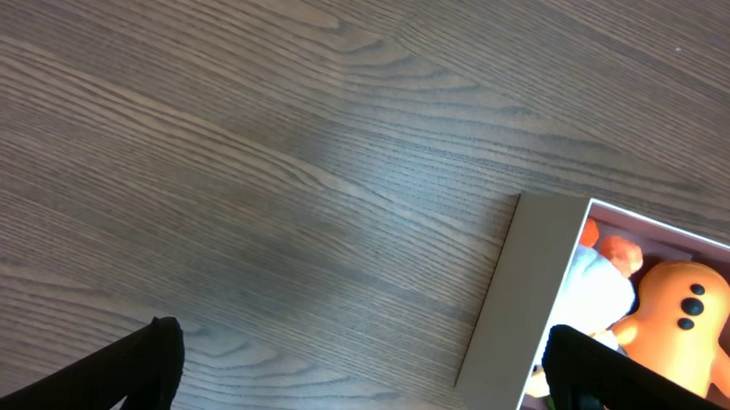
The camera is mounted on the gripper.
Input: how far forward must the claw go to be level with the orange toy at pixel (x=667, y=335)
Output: 15.3 centimeters
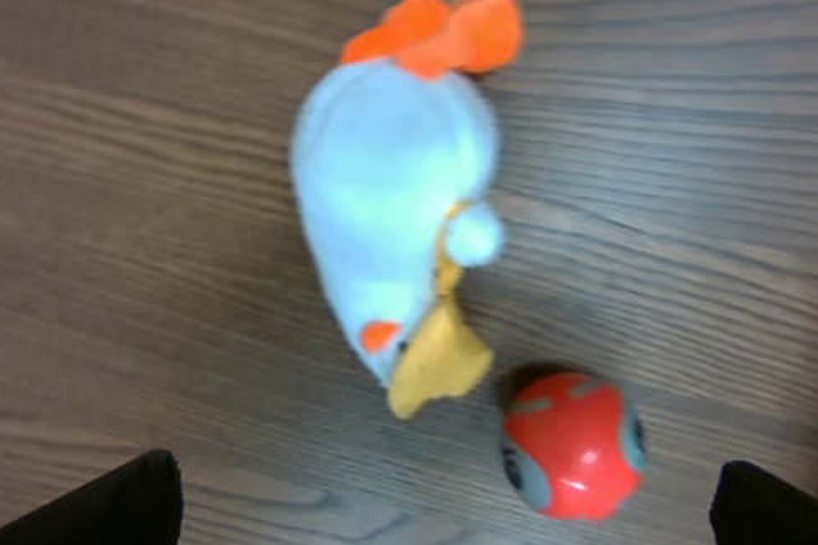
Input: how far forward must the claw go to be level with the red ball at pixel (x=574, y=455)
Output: 8.1 centimeters
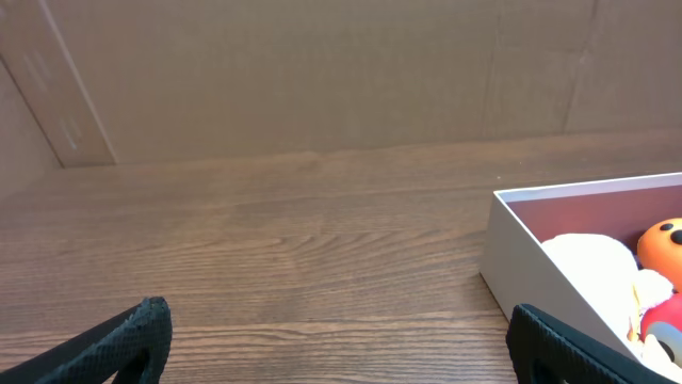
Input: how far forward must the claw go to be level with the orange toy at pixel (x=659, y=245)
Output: 16.3 centimeters
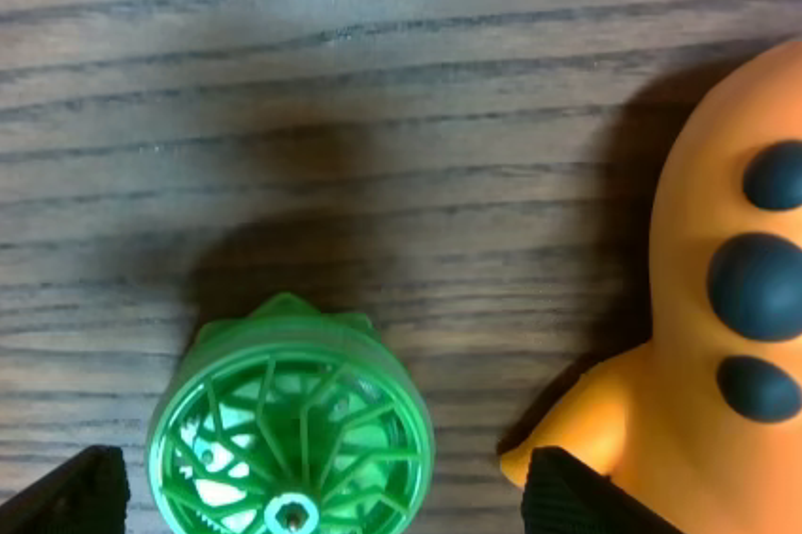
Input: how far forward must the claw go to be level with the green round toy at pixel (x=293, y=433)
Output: 0.8 centimeters
